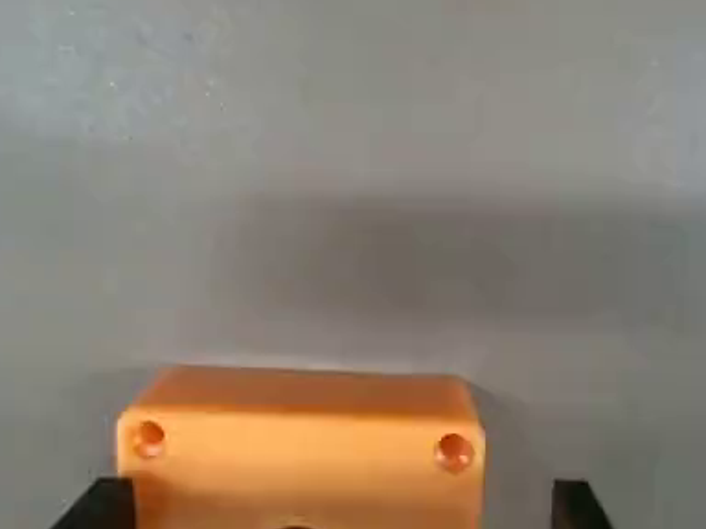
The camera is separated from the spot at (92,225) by 0.175 m.
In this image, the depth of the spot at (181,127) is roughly 0.172 m.
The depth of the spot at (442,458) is 0.149 m.
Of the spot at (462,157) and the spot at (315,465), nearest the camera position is the spot at (315,465).
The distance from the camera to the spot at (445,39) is 0.169 m.
